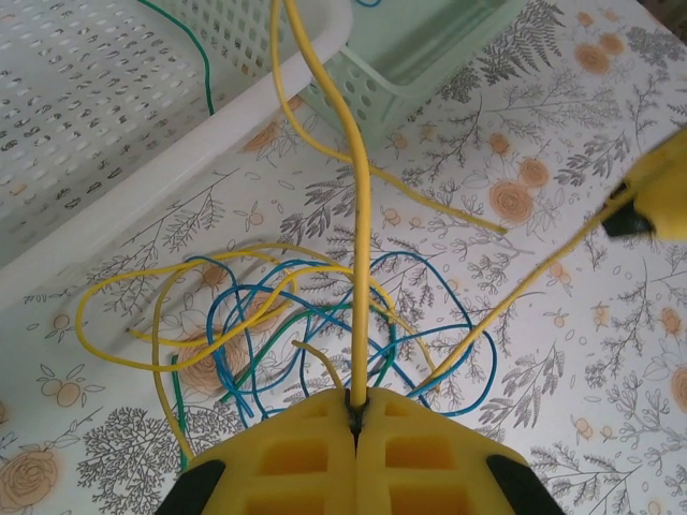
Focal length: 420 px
Let me know how far beyond the point at column 437, row 433 the point at column 232, row 47 sits along the viewing direction.
(A) 9 inches (B) 15 inches
=> A
How much greater is the camera distance to the point at column 647, row 426 than to the point at column 20, row 346?
(A) 5 inches (B) 3 inches
=> B
How far away from the viewer does the point at column 467, row 207 sit?
(A) 13 inches (B) 26 inches (C) 52 inches
=> A
What's the range from the camera to the point at column 128, row 289?
(A) 10 inches (B) 21 inches (C) 5 inches
=> A
what depth is the point at column 627, row 194 at
(A) 13 inches (B) 6 inches
=> B
Calculate the distance from the point at column 627, row 194 to the point at column 20, row 346.
(A) 12 inches (B) 6 inches
=> A
